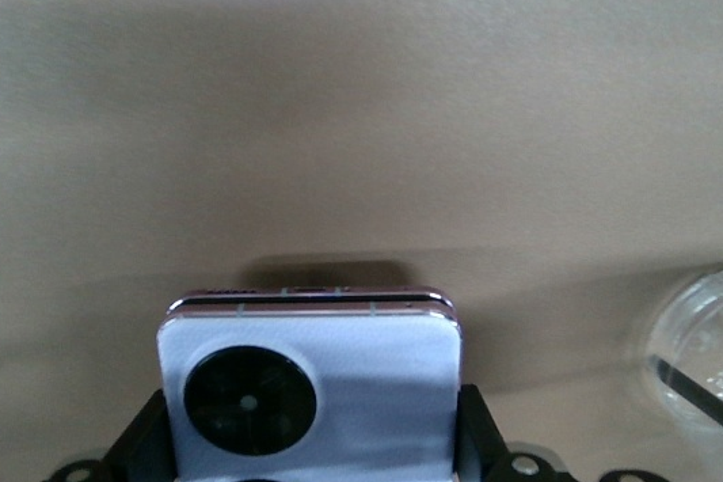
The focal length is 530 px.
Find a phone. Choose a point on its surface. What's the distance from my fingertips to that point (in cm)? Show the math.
Where the fingertips would meet: at (317, 402), depth ≈ 16.4 cm
Phone: at (308, 384), depth ≈ 12.7 cm
Ahead = object depth - fingertip depth = 12.7 - 16.4 = -3.7 cm
Right of the fingertips ≈ 0.0 cm
Down from the fingertips ≈ -1.8 cm
Straight-line distance = √(ahead² + right² + down²) = √((-3.7)² + 0.0² + (-1.8)²) = 4.1 cm
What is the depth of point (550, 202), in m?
0.15
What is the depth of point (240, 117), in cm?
13.9
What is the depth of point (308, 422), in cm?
13.0
